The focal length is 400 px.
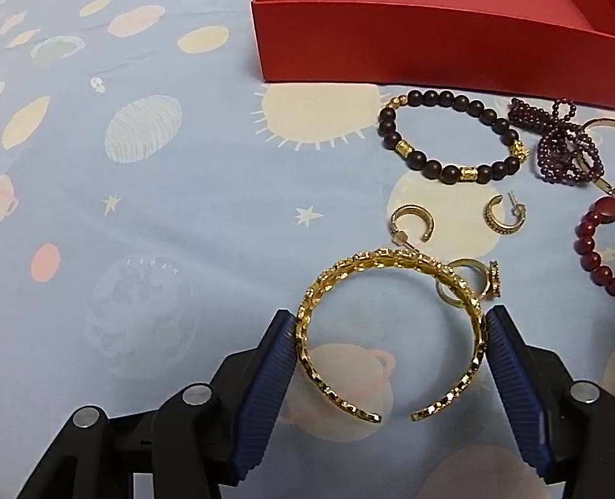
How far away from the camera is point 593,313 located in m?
0.130

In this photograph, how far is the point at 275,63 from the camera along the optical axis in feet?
0.630

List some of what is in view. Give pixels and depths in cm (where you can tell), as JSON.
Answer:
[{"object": "red box", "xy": [453, 59], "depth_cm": 17.5}, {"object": "gold cuff bangle", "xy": [390, 331]}, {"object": "small gold ring", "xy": [468, 281]}, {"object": "planet-print cover", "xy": [124, 176], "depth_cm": 18.2}]

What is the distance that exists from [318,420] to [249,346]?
0.035 meters

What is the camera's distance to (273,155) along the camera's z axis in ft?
0.590

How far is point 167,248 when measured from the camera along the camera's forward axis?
16.1cm

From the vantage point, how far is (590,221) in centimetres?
14.4

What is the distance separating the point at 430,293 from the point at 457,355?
0.026 metres

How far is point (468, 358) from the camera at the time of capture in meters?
0.130

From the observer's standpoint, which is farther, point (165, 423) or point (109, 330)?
point (109, 330)

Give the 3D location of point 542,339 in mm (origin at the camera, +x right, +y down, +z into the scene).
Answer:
(85, 36, 129)

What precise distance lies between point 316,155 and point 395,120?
44 millimetres

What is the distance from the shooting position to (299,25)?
6.68 inches

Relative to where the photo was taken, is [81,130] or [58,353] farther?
[81,130]

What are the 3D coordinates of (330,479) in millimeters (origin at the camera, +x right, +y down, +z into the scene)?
(4, 75, 116)

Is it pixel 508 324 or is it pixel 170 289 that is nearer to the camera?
pixel 508 324

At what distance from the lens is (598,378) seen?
0.387ft

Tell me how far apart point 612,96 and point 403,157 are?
0.453 ft
